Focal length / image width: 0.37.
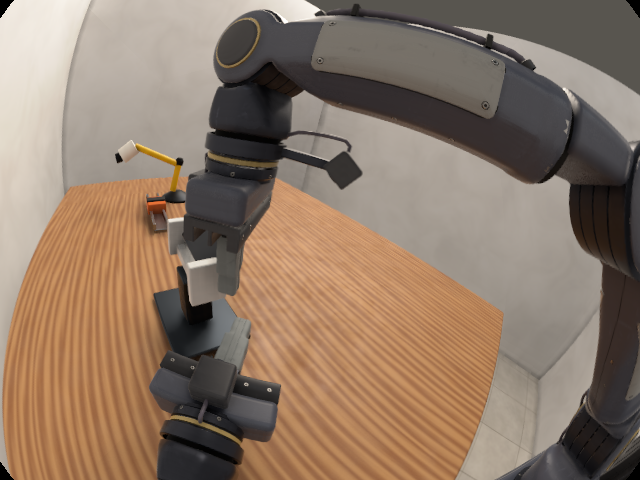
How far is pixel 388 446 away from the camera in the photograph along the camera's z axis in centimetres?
22.5

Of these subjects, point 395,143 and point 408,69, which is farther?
point 395,143

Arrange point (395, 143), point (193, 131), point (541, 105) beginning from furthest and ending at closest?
point (395, 143) > point (193, 131) > point (541, 105)

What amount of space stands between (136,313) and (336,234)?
66.7 cm

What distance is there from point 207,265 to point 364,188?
2.276m

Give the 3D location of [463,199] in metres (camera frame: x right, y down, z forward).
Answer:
(1.194, -0.337, 1.681)

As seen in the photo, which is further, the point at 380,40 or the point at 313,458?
the point at 313,458

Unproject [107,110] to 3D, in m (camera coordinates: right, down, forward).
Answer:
(-1.652, -1.007, 1.082)

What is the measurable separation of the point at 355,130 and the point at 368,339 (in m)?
2.366

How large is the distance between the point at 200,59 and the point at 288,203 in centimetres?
167.6

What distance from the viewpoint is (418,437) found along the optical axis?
239mm

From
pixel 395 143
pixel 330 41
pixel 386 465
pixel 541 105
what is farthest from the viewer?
pixel 395 143

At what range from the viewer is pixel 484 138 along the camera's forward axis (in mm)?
94

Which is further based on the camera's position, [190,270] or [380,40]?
[190,270]

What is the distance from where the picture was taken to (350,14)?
9.9 cm

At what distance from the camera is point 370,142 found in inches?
87.59

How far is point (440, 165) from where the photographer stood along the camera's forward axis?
1773 millimetres

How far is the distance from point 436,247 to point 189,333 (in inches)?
80.05

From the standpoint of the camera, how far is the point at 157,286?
14.94 inches

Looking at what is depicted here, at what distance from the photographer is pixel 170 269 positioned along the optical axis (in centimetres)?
43.5

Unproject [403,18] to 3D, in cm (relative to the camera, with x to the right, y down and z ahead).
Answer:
(5.1, -13.4, 9.0)

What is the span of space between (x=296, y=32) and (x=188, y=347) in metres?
0.384

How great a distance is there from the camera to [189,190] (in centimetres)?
14.1
